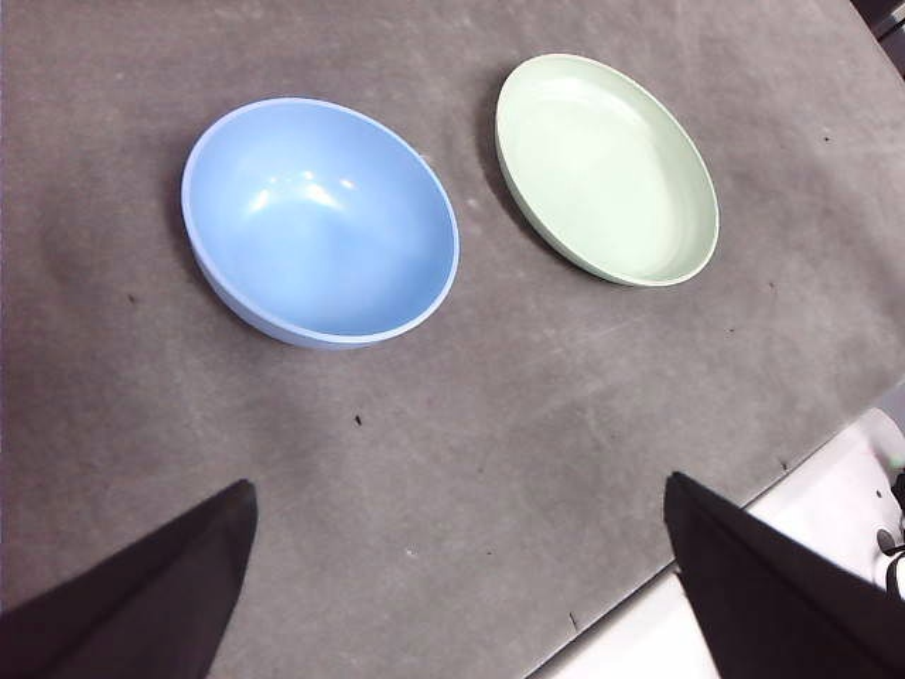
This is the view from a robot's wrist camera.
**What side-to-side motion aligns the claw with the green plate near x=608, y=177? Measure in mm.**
Right 113 mm

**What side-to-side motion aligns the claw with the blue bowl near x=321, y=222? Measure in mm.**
Left 81 mm

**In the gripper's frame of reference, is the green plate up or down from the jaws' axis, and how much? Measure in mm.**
Up 14 mm

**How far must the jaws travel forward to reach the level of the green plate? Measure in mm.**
Roughly 414 mm

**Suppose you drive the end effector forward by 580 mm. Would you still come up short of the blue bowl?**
Nope

